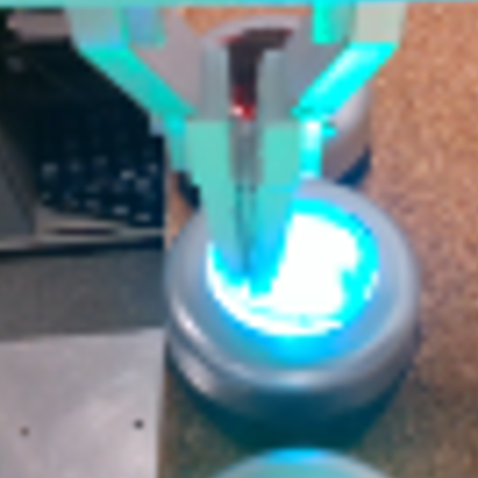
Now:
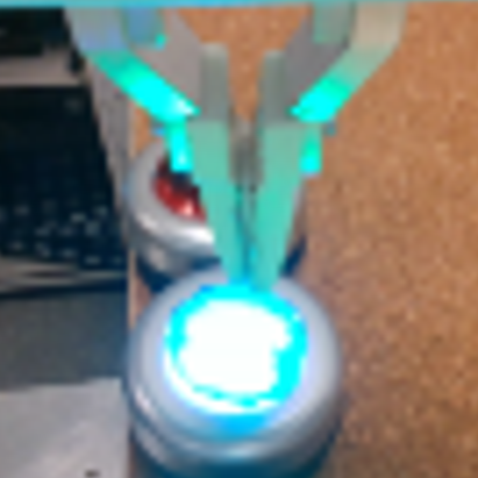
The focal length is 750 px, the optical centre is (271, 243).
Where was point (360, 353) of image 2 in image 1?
[434, 280]
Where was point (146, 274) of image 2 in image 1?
[191, 192]
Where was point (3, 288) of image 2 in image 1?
[55, 244]
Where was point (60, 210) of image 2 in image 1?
[111, 166]
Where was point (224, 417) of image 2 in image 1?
[280, 342]
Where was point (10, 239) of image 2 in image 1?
[62, 195]
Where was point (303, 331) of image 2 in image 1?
[374, 249]
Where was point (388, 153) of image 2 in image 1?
[467, 63]
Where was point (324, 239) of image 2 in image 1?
[393, 156]
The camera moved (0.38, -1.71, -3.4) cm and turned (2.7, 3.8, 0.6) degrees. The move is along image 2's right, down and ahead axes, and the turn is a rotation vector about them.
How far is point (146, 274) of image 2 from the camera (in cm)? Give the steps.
Match in image 1: (191, 192)
Lens distortion: small
With the camera's turn undone = (191, 192) rotated by (-2.7, -3.8, -0.6) degrees = (140, 228)
Shift in y = 228 - 274 = -46 px
Pixels from centre = 228 - 243 = -15 px
Depth = (focal length * move down - pixels from centre * move ahead) / shift = (750 * (-1.71) - (-15) * (-3.4)) / (-46) = (-1282.5 - 51) / (-46) = -1333.5 / (-46) = 29.0 cm
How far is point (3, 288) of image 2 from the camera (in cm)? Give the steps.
Match in image 1: (55, 244)
Lens distortion: small
With the camera's turn undone = (55, 244) rotated by (-2.7, -3.8, -0.6) degrees = (0, 282)
Shift in y = 282 - 288 = -6 px, too small to triangulate
Depth ~ 182.3 cm
